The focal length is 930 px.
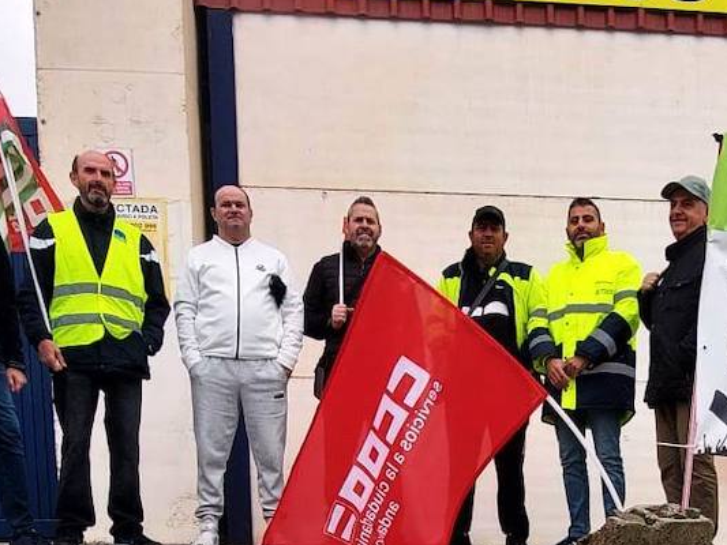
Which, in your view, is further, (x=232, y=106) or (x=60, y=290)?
(x=232, y=106)

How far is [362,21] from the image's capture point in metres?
6.29

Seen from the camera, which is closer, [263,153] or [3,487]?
[3,487]

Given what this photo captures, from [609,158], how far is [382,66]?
63.9 inches

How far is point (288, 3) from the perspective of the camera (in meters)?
6.32

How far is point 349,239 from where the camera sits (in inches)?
197

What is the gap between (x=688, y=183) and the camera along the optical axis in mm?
4396

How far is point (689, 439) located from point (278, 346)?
2.20 m

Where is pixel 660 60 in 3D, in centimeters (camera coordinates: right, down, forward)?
(202, -146, 612)

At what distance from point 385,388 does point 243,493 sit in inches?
116

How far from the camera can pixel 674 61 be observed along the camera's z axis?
6116mm

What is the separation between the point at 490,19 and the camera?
622 cm

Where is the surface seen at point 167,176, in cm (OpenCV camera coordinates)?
(-116, -59, 613)

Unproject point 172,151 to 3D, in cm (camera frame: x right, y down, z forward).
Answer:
(-113, -74, 614)

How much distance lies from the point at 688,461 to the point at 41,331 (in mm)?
3053

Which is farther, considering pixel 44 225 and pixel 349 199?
pixel 349 199

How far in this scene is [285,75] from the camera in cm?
630

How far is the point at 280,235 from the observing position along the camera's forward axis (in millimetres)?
6248

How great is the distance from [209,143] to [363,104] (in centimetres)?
102

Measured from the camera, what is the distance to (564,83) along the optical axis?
6171mm

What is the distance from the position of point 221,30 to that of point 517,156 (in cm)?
206
